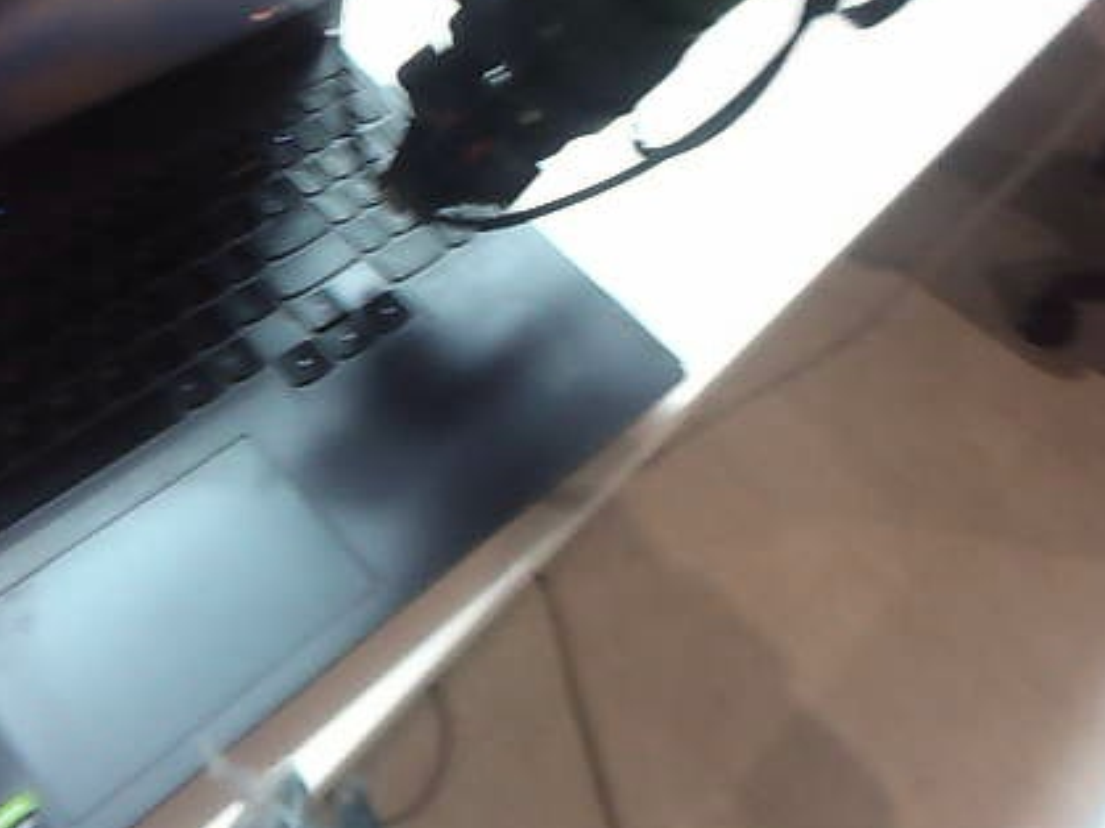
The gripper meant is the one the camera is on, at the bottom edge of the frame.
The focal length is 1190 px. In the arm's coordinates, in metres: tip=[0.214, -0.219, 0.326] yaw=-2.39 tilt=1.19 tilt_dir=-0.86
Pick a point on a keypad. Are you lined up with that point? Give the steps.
Keypad: at (330, 275)
Spot straight below the gripper: below the picture
Offset right in the picture ~ -0.008 m
Offset up in the picture ~ 0.296 m
Picture right, in the arm's axes = (cos(yaw), sin(yaw)) = (cos(-2.39), sin(-2.39)) = (-0.731, -0.683)
Picture up, in the arm's axes = (-sin(yaw), cos(yaw)) = (0.683, -0.731)
Move = offset right * picture right + offset up * picture up = -0.008 * (-0.731, -0.683) + 0.296 * (0.683, -0.731) = (0.208, -0.211) m
New position = tip + move = (0.214, -0.219) + (0.208, -0.211) = (0.422, -0.430) m
Distance to move = sqrt(0.208**2 + (-0.211)**2) = 0.296 m
Lined up (within 0.02 m)? 0.296 >= 0.02, so no
